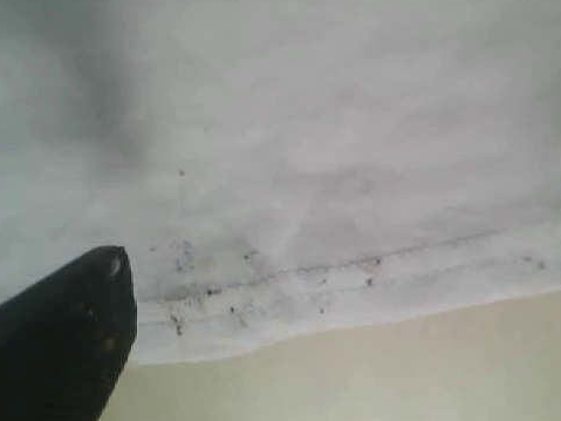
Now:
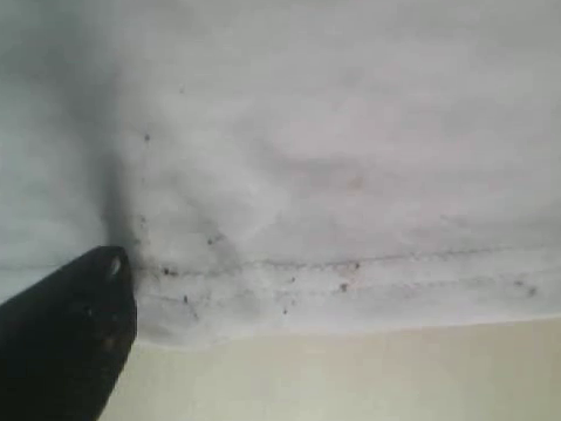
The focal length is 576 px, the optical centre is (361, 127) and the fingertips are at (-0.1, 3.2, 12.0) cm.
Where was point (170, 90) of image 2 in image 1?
[195, 129]
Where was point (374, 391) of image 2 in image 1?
[416, 373]
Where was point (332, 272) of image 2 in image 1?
[357, 270]
